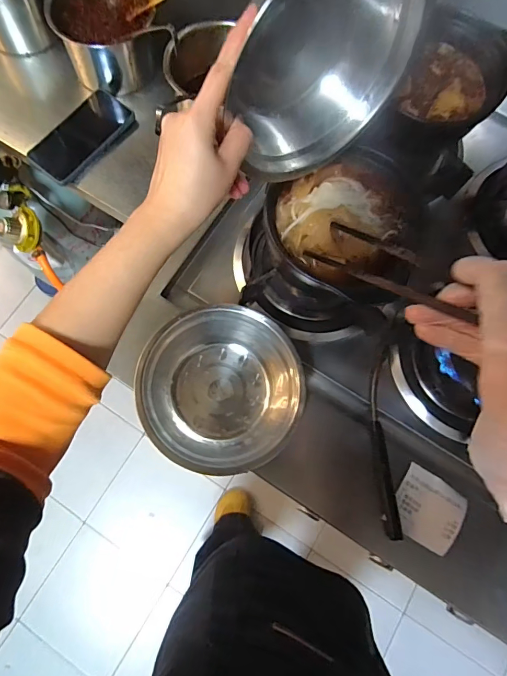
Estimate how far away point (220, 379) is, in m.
0.480
